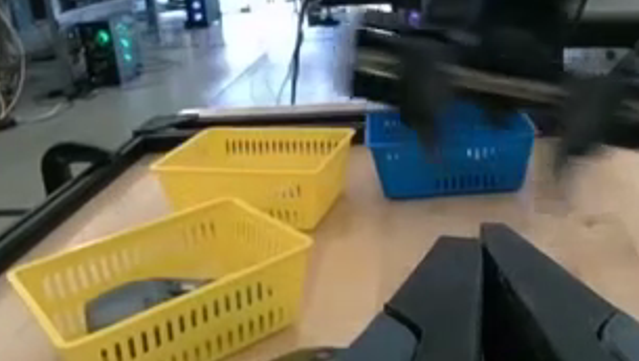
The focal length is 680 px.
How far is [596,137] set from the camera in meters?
0.340

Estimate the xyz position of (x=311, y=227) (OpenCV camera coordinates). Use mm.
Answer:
(-5, 39, 585)

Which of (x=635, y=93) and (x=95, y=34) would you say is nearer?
(x=635, y=93)

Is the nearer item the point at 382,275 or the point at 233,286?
the point at 233,286

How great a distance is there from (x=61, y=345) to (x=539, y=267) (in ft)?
1.073

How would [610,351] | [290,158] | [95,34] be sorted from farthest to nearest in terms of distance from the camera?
1. [95,34]
2. [290,158]
3. [610,351]

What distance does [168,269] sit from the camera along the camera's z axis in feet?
1.630

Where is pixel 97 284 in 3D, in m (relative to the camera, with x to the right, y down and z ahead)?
(-0.144, 0.067, 0.474)

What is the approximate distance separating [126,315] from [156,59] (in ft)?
13.955

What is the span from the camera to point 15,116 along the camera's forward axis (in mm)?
3880

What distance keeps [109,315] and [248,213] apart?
0.390 feet

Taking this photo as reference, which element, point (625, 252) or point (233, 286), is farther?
point (625, 252)

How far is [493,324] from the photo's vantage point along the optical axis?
0.087 meters

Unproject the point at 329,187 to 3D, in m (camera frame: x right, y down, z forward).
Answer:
(0.011, 0.006, 0.605)

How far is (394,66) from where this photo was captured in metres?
0.356

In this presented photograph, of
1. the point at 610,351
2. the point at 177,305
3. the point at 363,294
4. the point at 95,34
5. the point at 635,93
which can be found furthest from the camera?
the point at 95,34

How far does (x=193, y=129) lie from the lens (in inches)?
33.64

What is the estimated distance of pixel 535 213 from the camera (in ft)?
1.853

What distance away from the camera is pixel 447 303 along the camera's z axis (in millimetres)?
77

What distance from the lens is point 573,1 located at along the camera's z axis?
332 millimetres

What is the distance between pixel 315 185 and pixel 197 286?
156 millimetres

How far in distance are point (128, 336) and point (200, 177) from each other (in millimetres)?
224
